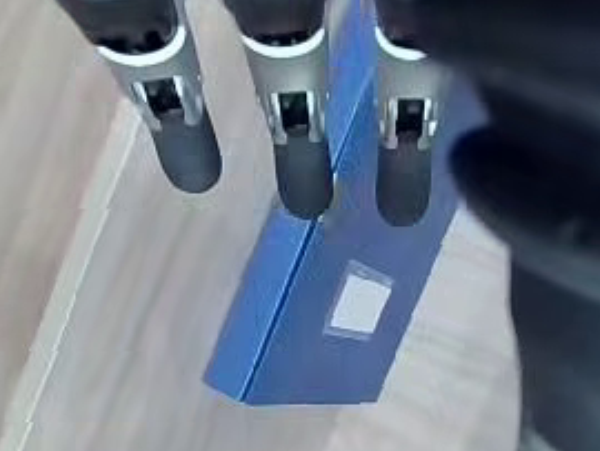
**Question:** Estimate the true distance between pixel (576,258) and pixel (172,54). Answer in cm. A rough figure will do.
**Answer:** 10

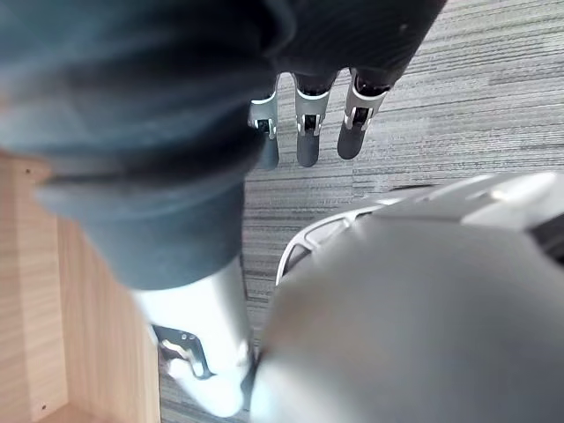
**Question:** Estimate the true distance between pixel (518,221) and pixel (306,331). Answer in cm. A rough figure will do.
**Answer:** 13

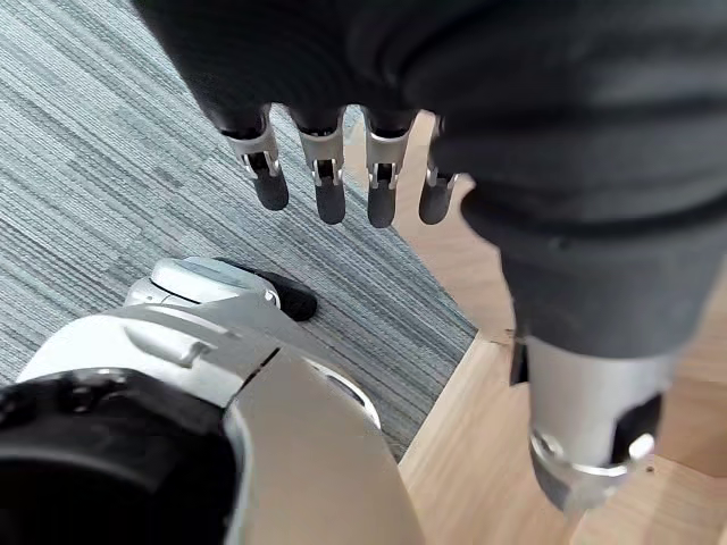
**Question:** Estimate the true distance between pixel (35,30) and pixel (217,82). Answer in cm. A rough figure will do.
**Answer:** 73

